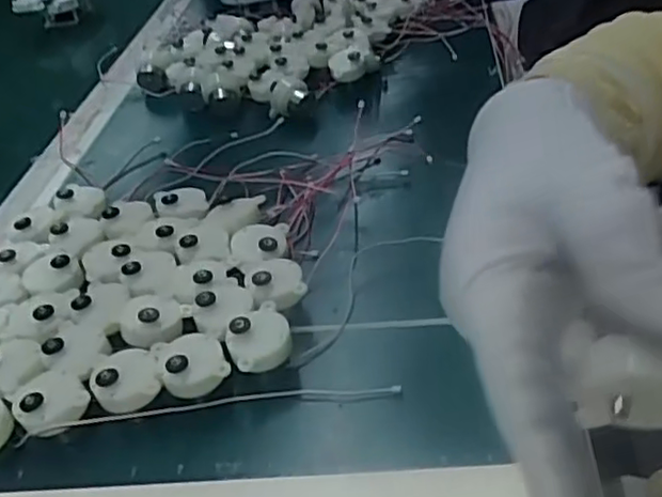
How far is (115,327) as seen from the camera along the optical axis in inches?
15.11

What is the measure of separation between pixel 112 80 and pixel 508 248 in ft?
1.904

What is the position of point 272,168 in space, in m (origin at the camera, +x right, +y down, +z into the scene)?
(-0.041, -0.057, 0.510)

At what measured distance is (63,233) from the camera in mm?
453

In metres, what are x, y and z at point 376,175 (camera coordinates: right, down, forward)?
(0.034, -0.052, 0.509)

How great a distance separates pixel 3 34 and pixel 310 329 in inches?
25.50

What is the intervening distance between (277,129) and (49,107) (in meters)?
0.455

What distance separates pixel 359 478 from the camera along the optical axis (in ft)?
1.022

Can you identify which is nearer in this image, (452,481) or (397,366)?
(452,481)

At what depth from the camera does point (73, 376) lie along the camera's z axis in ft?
1.173

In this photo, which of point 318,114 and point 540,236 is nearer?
point 540,236

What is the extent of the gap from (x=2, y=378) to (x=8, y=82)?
2.063 ft

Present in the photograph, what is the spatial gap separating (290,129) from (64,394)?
0.302 m

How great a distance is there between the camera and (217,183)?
0.499 m

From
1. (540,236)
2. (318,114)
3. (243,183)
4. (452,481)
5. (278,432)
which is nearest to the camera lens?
(540,236)

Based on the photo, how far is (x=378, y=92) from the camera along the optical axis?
24.85 inches

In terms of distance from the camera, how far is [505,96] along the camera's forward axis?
259 millimetres

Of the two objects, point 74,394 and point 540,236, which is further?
point 74,394

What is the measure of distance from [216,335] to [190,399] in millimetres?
35

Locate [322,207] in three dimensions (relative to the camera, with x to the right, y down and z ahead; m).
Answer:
(-0.005, -0.028, 0.485)

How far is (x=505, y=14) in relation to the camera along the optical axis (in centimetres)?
114.9

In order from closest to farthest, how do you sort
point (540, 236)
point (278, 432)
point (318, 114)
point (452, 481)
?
point (540, 236) → point (452, 481) → point (278, 432) → point (318, 114)

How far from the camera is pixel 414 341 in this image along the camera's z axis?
37.1 cm
